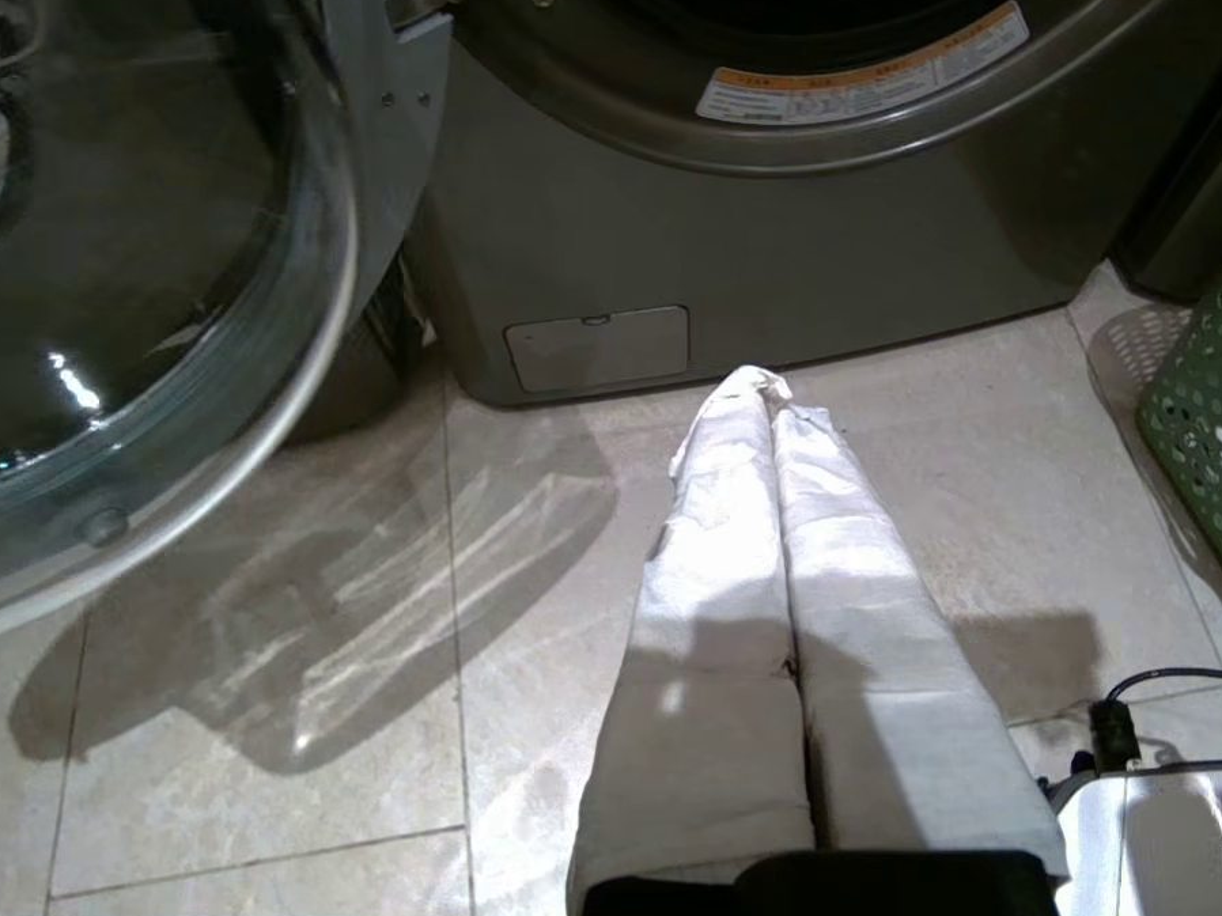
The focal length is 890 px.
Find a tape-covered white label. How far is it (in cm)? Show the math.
Location: (756, 99)
Opposite edges: (698, 113), (1028, 37)
Size in pixels = sqrt((1028 - 698)^2 + (113 - 37)^2) = 339 px
Actual size ≈ 24.3 cm
Distance = focal length * actual size / size in pixels = 890 * 24.3 / 339 = 63.8 cm
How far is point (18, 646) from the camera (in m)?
0.794
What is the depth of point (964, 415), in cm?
89.7
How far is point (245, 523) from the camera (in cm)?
84.7
